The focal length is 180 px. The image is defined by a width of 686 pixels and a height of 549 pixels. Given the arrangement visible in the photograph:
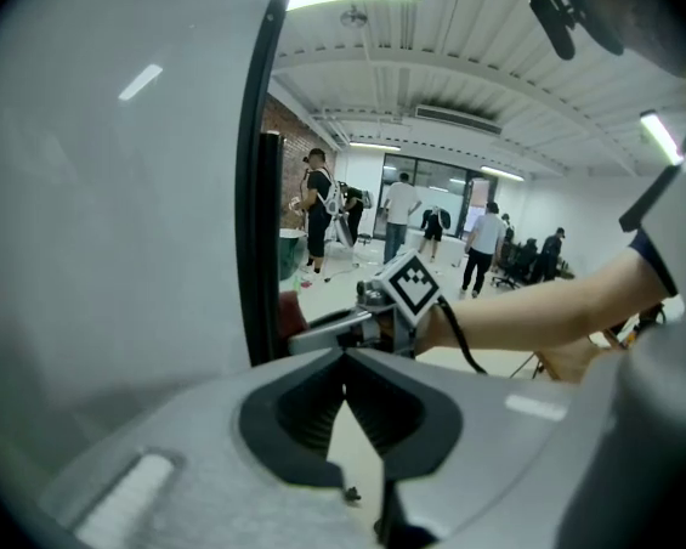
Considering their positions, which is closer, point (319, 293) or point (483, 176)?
point (319, 293)

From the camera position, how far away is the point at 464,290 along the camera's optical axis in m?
2.83

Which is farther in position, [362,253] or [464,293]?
[362,253]

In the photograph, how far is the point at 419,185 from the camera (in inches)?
167.57

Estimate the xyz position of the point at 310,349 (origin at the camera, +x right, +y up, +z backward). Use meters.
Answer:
(-0.037, -0.085, -0.201)

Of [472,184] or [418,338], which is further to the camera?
[472,184]

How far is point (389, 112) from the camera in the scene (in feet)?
7.96

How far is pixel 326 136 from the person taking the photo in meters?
3.32

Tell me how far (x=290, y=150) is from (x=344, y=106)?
126.1 cm

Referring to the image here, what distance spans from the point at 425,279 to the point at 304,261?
260.0 cm

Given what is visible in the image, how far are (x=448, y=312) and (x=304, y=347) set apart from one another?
0.631 ft

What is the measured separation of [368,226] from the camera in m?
4.60

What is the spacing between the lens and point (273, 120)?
1.89 metres

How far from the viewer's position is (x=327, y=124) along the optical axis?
3084mm

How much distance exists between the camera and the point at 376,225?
14.979ft

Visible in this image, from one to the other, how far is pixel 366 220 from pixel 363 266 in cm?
199.2

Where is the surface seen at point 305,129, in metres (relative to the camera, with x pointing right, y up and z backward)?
(-0.646, 2.542, -2.651)
